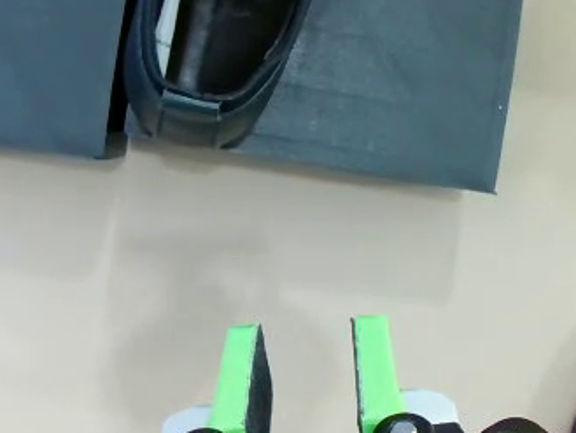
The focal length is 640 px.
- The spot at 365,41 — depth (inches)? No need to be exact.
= 13
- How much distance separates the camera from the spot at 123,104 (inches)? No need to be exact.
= 13
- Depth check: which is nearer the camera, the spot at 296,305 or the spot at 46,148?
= spot at 46,148
